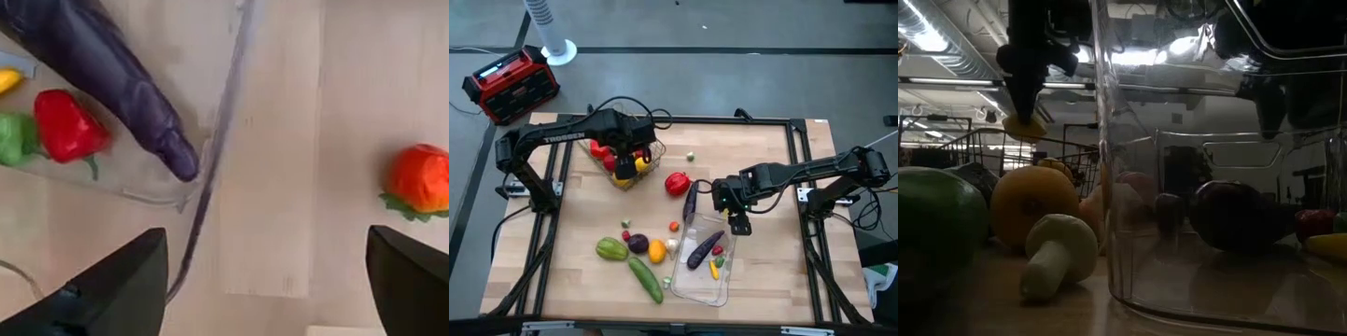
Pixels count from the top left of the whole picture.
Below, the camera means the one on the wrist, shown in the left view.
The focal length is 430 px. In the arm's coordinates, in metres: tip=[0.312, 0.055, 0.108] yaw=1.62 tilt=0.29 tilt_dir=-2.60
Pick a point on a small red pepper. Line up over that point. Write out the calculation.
Small red pepper: pixel (69, 127)
Spot straight below the gripper: (274, 190)
Error right in the image ≈ -0.099 m
Error up in the image ≈ 0.032 m
Image right, in the arm's axes = (cos(yaw), sin(yaw)) = (cos(1.62), sin(1.62)) = (-0.049, 0.999)
Image up, in the arm's axes = (-sin(yaw), cos(yaw)) = (-0.999, -0.049)
Move = error right * image right + error up * image up = -0.099 * (-0.049, 0.999) + 0.032 * (-0.999, -0.049) = (-0.027, -0.100) m
Target = tip + move = (0.312, 0.055) + (-0.027, -0.100) = (0.285, -0.045) m
Length of the move = sqrt((-0.027)^2 + (-0.100)^2) = 0.104 m
Lined up already (within 0.02 m)? 0.104 >= 0.02, so no
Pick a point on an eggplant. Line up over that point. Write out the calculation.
Eggplant: pixel (57, 25)
Spot straight below the gripper: (274, 190)
Error right in the image ≈ -0.092 m
Error up in the image ≈ 0.076 m
Image right, in the arm's axes = (cos(yaw), sin(yaw)) = (cos(1.62), sin(1.62)) = (-0.049, 0.999)
Image up, in the arm's axes = (-sin(yaw), cos(yaw)) = (-0.999, -0.049)
Move = error right * image right + error up * image up = -0.092 * (-0.049, 0.999) + 0.076 * (-0.999, -0.049) = (-0.071, -0.096) m
Target = tip + move = (0.312, 0.055) + (-0.071, -0.096) = (0.241, -0.041) m
Length of the move = sqrt((-0.071)^2 + (-0.096)^2) = 0.119 m
Lined up already (within 0.02 m)? 0.119 >= 0.02, so no
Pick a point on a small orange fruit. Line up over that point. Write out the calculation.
Small orange fruit: pixel (426, 177)
Spot straight below the gripper: (274, 190)
Error right in the image ≈ 0.066 m
Error up in the image ≈ 0.011 m
Image right, in the arm's axes = (cos(yaw), sin(yaw)) = (cos(1.62), sin(1.62)) = (-0.049, 0.999)
Image up, in the arm's axes = (-sin(yaw), cos(yaw)) = (-0.999, -0.049)
Move = error right * image right + error up * image up = 0.066 * (-0.049, 0.999) + 0.011 * (-0.999, -0.049) = (-0.014, 0.065) m
Target = tip + move = (0.312, 0.055) + (-0.014, 0.065) = (0.298, 0.120) m
Length of the move = sqrt((-0.014)^2 + 0.065^2) = 0.066 m
Lined up already (within 0.02 m)? 0.066 >= 0.02, so no
